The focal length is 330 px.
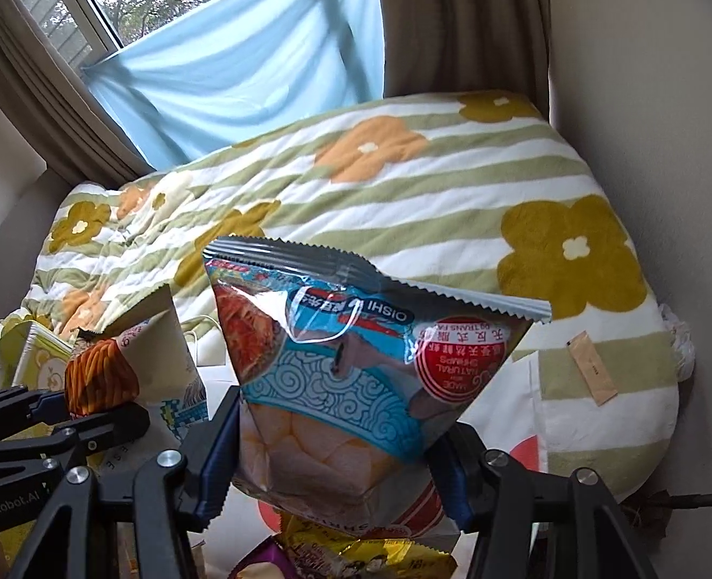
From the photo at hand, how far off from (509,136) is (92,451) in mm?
855

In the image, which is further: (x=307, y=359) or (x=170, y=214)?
(x=170, y=214)

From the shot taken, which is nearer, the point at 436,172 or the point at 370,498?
the point at 370,498

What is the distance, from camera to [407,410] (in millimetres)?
80

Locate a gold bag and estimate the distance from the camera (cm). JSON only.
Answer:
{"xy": [372, 562], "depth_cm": 12.3}

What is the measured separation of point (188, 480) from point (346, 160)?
2.611 feet

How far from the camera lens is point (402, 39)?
794 millimetres

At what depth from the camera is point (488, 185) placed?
0.588 metres

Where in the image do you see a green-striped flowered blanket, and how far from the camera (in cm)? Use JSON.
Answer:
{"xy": [382, 185], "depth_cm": 68.4}

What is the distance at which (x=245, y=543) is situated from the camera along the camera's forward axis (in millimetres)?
185

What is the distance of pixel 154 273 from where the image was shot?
762mm

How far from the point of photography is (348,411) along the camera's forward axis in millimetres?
81

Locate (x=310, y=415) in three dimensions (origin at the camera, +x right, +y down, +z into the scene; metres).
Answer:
(-0.012, 0.034, 0.083)

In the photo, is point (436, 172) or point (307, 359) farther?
point (436, 172)

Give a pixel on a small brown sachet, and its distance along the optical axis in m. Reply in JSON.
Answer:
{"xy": [592, 374], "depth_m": 0.335}

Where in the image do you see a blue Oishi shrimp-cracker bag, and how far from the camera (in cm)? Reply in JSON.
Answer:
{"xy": [361, 362], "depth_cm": 8.3}

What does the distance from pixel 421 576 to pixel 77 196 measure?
1633 millimetres

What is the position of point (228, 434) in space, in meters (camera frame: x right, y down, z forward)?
(-0.038, 0.043, 0.087)

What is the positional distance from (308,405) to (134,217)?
1213 millimetres

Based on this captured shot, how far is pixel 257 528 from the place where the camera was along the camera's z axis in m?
0.193

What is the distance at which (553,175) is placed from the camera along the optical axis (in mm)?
547
